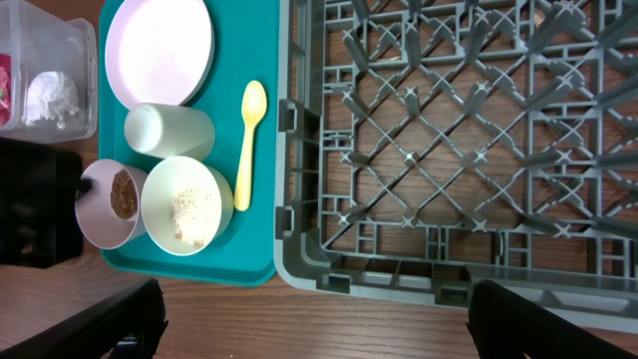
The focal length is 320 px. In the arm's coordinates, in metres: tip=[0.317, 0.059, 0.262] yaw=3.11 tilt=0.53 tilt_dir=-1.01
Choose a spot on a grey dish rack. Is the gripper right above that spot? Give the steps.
Grey dish rack: pixel (579, 164)
Going straight down, the gripper lands at: (393, 212)
Error right in the picture: about 0.162 m
Error up in the picture: about 0.049 m
Picture right, in the arm's axes = (cos(yaw), sin(yaw)) = (cos(3.11), sin(3.11)) = (-1.000, 0.032)
Picture up, in the arm's axes = (-sin(yaw), cos(yaw)) = (-0.032, -1.000)
Move = error right * picture right + error up * picture up = 0.162 * (-1.000, 0.032) + 0.049 * (-0.032, -1.000) = (-0.164, -0.044) m
New position = tip + move = (0.317, 0.059) + (-0.164, -0.044) = (0.153, 0.015) m
Length of the move = sqrt((-0.164)^2 + (-0.044)^2) = 0.170 m
Lined up (within 0.02 m)? 0.170 >= 0.02, so no
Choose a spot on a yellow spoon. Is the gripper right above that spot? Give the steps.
Yellow spoon: pixel (255, 104)
Going straight down, the gripper lands at: (393, 212)
Error right in the picture: about -0.165 m
Error up in the picture: about 0.126 m
Picture right, in the arm's axes = (cos(yaw), sin(yaw)) = (cos(3.11), sin(3.11)) = (-1.000, 0.032)
Picture up, in the arm's axes = (-sin(yaw), cos(yaw)) = (-0.032, -1.000)
Move = error right * picture right + error up * picture up = -0.165 * (-1.000, 0.032) + 0.126 * (-0.032, -1.000) = (0.161, -0.131) m
New position = tip + move = (0.317, 0.059) + (0.161, -0.131) = (0.478, -0.072) m
Length of the move = sqrt(0.161^2 + (-0.131)^2) = 0.208 m
Lined up (within 0.02 m)? 0.208 >= 0.02, so no
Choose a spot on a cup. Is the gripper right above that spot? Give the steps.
Cup: pixel (169, 131)
Going straight down, the gripper lands at: (393, 212)
Error right in the picture: about -0.242 m
Error up in the picture: about 0.088 m
Picture right, in the arm's axes = (cos(yaw), sin(yaw)) = (cos(3.11), sin(3.11)) = (-1.000, 0.032)
Picture up, in the arm's axes = (-sin(yaw), cos(yaw)) = (-0.032, -1.000)
Move = error right * picture right + error up * picture up = -0.242 * (-1.000, 0.032) + 0.088 * (-0.032, -1.000) = (0.239, -0.096) m
New position = tip + move = (0.317, 0.059) + (0.239, -0.096) = (0.556, -0.037) m
Length of the move = sqrt(0.239^2 + (-0.096)^2) = 0.258 m
Lined up (within 0.02 m)? 0.258 >= 0.02, so no
